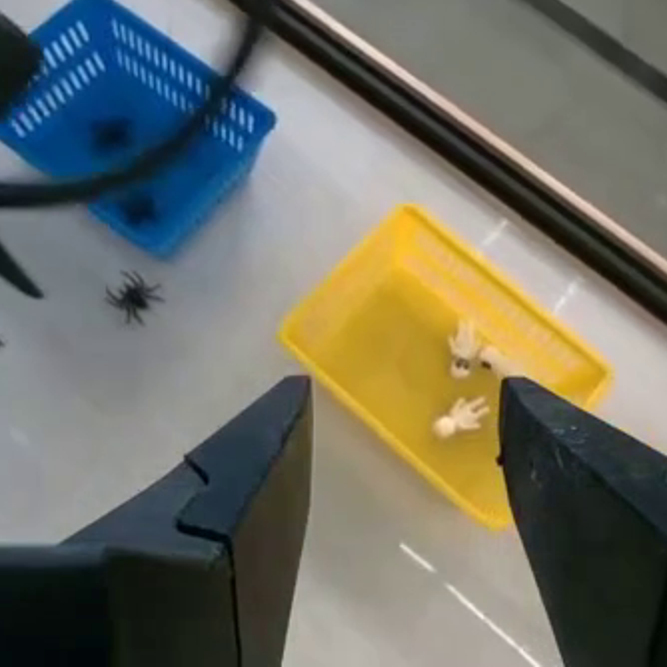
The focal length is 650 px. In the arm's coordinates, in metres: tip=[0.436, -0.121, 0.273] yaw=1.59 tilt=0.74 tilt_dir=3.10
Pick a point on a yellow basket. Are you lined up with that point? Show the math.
Yellow basket: pixel (446, 380)
Spot straight below the gripper: (352, 517)
Error right in the picture ≈ 0.057 m
Error up in the picture ≈ 0.079 m
Picture right, in the arm's axes = (cos(yaw), sin(yaw)) = (cos(1.59), sin(1.59)) = (-0.019, 1.000)
Picture up, in the arm's axes = (-sin(yaw), cos(yaw)) = (-1.000, -0.019)
Move = error right × picture right + error up × picture up = 0.057 × (-0.019, 1.000) + 0.079 × (-1.000, -0.019) = (-0.080, 0.055) m
Target = tip + move = (0.436, -0.121) + (-0.080, 0.055) = (0.356, -0.066) m
Distance to move = √((-0.080)² + 0.055²) = 0.097 m
Lined up (within 0.02 m)? 0.097 ≥ 0.02, so no
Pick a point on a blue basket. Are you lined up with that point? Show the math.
Blue basket: pixel (134, 118)
Spot straight below the gripper: (352, 517)
Error right in the picture ≈ -0.148 m
Error up in the picture ≈ 0.253 m
Picture right, in the arm's axes = (cos(yaw), sin(yaw)) = (cos(1.59), sin(1.59)) = (-0.019, 1.000)
Picture up, in the arm's axes = (-sin(yaw), cos(yaw)) = (-1.000, -0.019)
Move = error right × picture right + error up × picture up = -0.148 × (-0.019, 1.000) + 0.253 × (-1.000, -0.019) = (-0.250, -0.153) m
Target = tip + move = (0.436, -0.121) + (-0.250, -0.153) = (0.186, -0.274) m
Distance to move = √((-0.250)² + (-0.153)²) = 0.293 m
Lined up (within 0.02 m)? 0.293 ≥ 0.02, so no
